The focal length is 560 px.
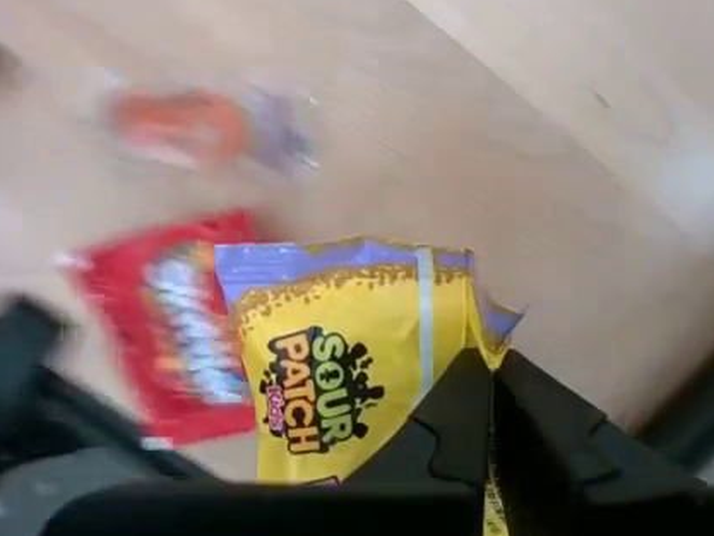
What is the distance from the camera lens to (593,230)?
177 mm

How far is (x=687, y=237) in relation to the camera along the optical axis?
0.171 meters

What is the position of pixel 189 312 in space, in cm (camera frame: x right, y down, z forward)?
(-5.7, 1.5, 20.1)

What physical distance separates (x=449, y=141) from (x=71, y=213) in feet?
0.442

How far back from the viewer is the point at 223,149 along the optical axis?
7.61 inches

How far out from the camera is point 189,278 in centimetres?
19.9

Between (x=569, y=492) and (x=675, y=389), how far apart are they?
155 millimetres

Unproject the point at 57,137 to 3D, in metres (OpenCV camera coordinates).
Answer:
(-0.100, -0.044, 0.203)

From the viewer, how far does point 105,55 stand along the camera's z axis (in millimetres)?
194

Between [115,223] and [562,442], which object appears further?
[115,223]

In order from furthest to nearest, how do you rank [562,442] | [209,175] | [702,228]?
[209,175], [702,228], [562,442]

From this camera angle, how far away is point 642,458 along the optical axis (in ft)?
0.196

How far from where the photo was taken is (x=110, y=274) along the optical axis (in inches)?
8.00

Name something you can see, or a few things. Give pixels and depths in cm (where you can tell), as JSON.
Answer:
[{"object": "yellow packet", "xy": [334, 365]}, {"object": "red packet", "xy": [173, 327], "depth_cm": 20.3}]

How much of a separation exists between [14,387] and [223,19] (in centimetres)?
15.3

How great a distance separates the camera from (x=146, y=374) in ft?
0.686

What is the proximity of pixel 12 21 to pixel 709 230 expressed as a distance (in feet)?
0.782
